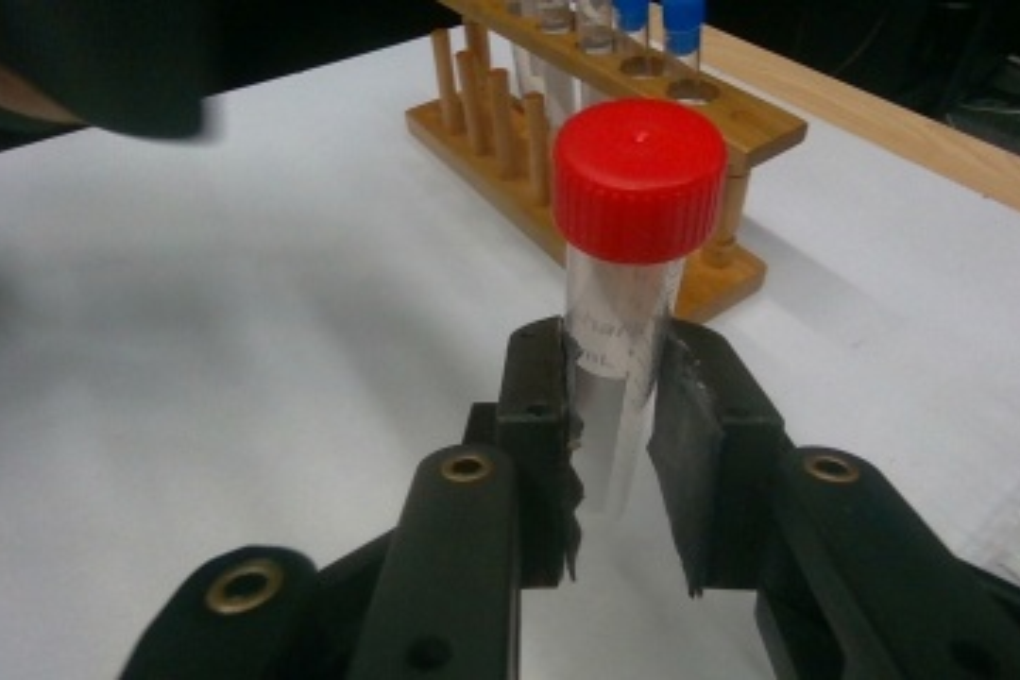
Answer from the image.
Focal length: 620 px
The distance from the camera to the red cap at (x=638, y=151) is 0.059 m.
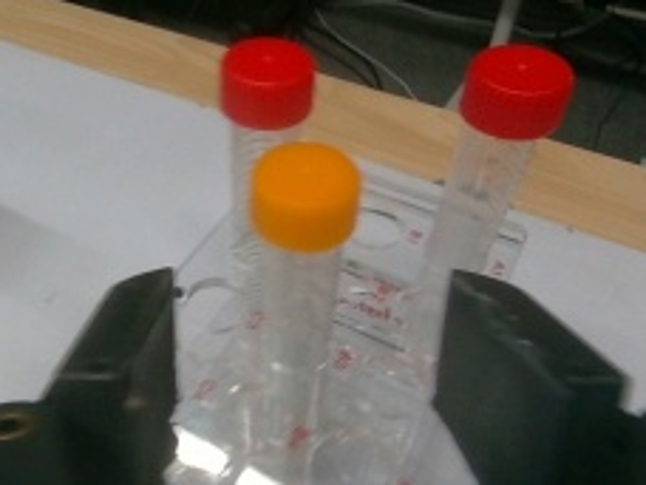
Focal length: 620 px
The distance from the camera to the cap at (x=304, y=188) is 0.111 m.
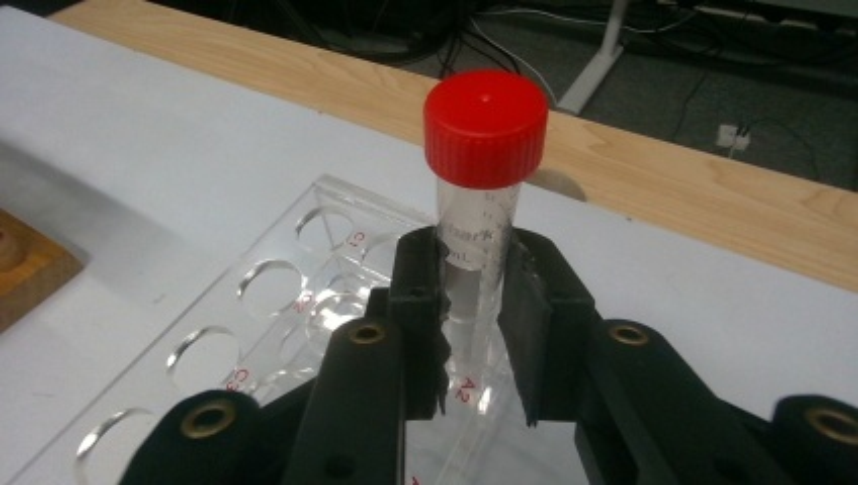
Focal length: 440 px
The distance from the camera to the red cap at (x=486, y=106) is 0.059 m.
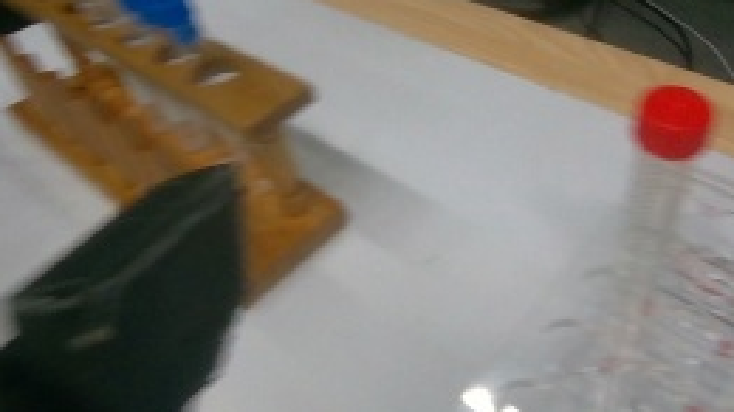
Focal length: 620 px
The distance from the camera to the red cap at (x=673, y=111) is 0.164 m.
